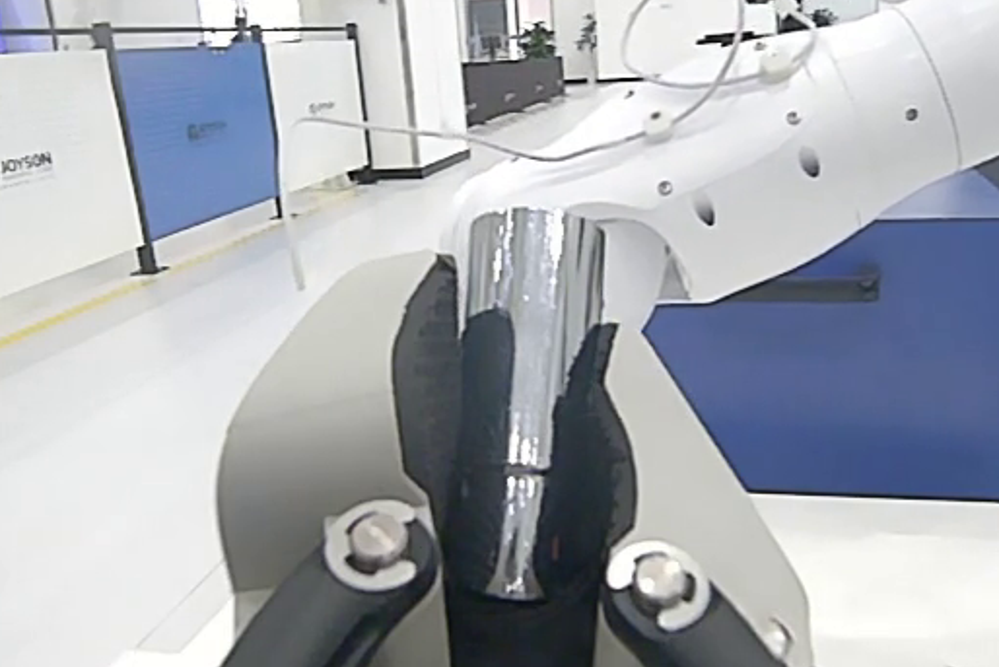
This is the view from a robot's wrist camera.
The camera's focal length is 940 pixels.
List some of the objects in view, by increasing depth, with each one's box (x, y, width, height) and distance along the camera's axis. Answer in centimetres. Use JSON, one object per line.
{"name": "blue barrier panel", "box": [117, 39, 161, 198], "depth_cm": 504.1}
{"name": "white barrier panel", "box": [266, 35, 103, 158], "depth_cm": 613.0}

